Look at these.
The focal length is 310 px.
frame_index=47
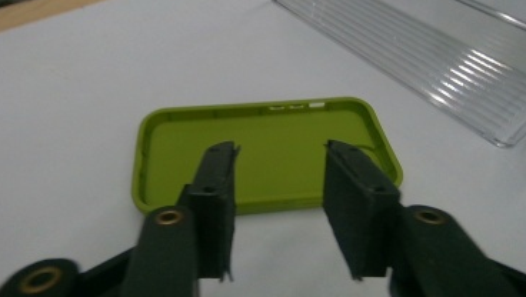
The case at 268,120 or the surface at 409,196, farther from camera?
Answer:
The case at 268,120
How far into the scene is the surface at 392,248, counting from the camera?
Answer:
2.9 in
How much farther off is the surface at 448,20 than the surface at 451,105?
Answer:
3.0 in
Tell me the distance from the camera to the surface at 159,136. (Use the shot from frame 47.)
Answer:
8.1 in
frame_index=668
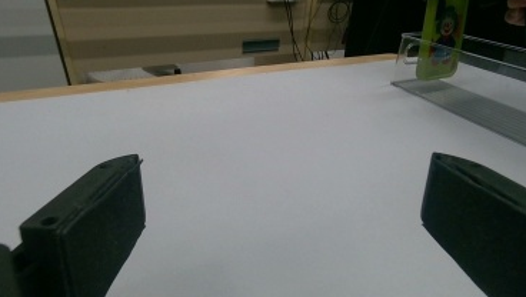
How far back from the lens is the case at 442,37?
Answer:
17.3 in
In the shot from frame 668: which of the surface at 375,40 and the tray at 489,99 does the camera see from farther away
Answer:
The surface at 375,40
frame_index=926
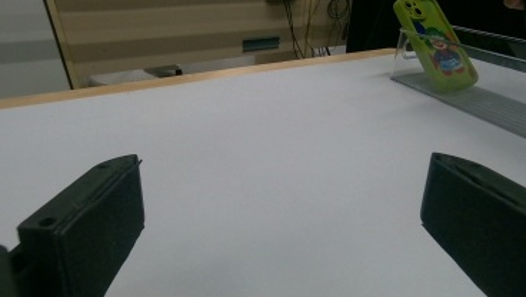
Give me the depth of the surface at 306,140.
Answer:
12.4 in
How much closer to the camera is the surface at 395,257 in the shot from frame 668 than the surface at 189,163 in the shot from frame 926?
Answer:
3.0 in
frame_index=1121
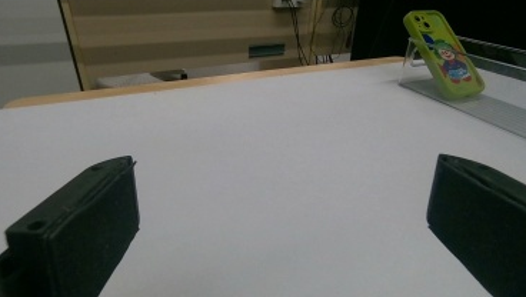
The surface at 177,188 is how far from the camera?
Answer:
10.1 in
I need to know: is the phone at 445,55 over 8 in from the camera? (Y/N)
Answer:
Y
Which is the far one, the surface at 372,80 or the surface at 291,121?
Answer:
The surface at 372,80
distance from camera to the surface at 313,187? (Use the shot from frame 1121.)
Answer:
10.5 in
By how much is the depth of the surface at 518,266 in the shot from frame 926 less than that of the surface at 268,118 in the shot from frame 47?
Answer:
5.9 in
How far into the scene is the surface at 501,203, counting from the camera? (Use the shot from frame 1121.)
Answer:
2.8 in
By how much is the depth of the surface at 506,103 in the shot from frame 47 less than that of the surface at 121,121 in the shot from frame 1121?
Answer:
4.6 in
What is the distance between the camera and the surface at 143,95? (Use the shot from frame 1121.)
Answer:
16.8 in
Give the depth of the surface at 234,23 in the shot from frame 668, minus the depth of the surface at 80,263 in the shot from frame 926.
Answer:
56.4 in
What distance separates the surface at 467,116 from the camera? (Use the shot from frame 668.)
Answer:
15.3 in
